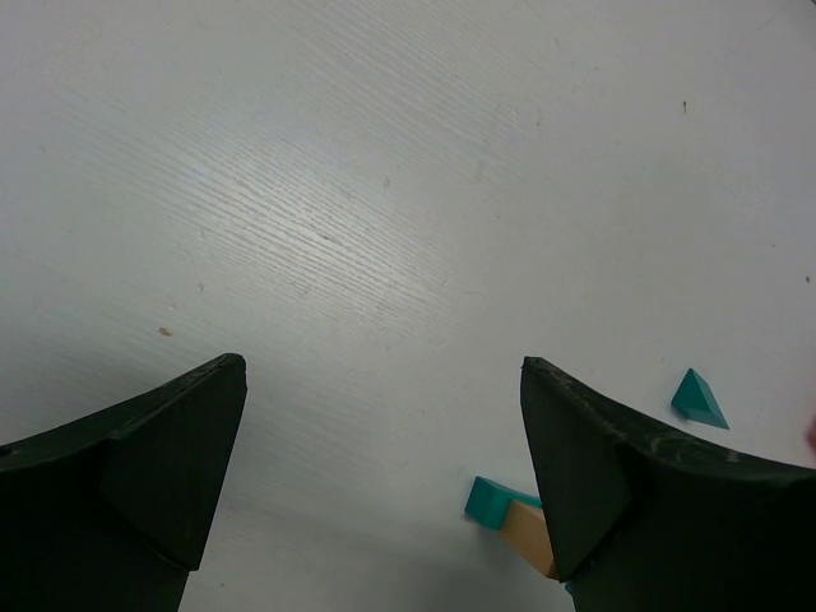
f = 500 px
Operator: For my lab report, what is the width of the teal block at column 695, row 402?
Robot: 2.5 cm
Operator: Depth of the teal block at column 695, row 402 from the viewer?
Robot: 37.9 cm
